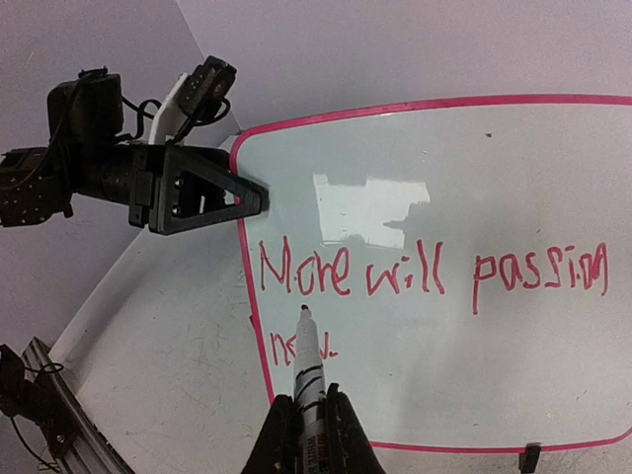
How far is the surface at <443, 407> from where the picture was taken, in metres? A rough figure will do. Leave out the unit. 0.23
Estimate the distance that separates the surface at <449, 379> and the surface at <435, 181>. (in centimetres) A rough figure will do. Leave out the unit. 15
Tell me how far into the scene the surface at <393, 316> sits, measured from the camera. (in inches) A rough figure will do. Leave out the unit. 9
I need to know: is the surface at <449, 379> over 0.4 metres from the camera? no
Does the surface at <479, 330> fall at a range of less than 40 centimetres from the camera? yes
